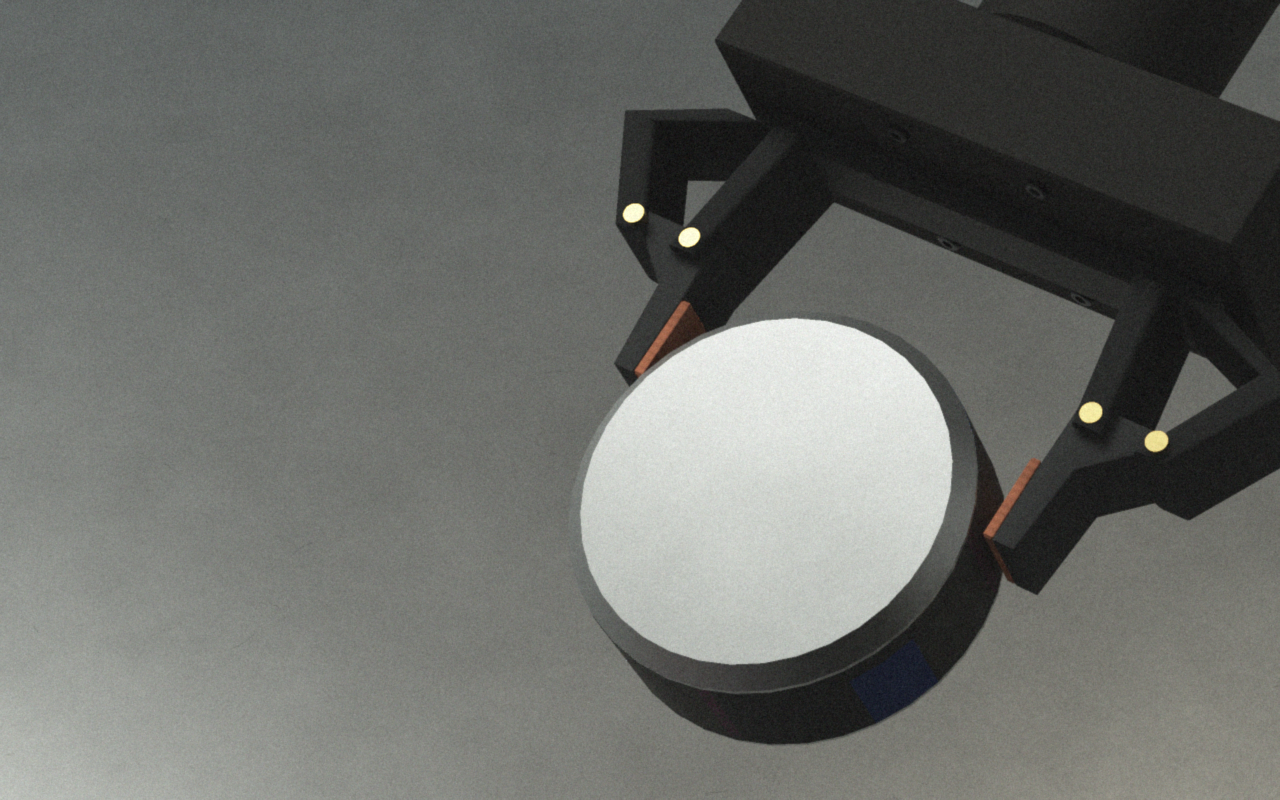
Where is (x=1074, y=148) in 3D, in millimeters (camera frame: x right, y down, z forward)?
(86, -50, 698)

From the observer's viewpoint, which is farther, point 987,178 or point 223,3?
point 223,3

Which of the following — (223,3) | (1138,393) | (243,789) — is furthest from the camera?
(223,3)

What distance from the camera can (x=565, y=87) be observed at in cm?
128.1

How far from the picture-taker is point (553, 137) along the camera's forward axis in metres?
1.26

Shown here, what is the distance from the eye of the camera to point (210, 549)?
1106 mm

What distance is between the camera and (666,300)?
2.411ft

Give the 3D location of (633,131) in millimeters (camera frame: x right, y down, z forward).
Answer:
(-1, -58, 756)

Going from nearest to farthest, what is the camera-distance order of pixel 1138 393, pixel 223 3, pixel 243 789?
1. pixel 1138 393
2. pixel 243 789
3. pixel 223 3

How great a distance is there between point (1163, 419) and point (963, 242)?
0.45 metres

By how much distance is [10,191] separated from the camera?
122.1 centimetres

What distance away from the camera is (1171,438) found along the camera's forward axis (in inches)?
26.74

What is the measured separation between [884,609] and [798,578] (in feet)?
0.06

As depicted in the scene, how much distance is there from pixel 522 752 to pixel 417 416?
0.15 m

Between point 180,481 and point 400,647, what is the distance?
100 mm

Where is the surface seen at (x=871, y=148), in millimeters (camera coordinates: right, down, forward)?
(49, -53, 740)

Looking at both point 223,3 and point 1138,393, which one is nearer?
point 1138,393

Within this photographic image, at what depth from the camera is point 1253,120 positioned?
688mm

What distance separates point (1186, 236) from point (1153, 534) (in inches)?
18.20

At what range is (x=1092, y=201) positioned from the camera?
0.70m

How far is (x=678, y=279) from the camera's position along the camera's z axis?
2.416 feet

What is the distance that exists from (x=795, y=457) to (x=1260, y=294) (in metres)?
0.10

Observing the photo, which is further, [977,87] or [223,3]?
[223,3]
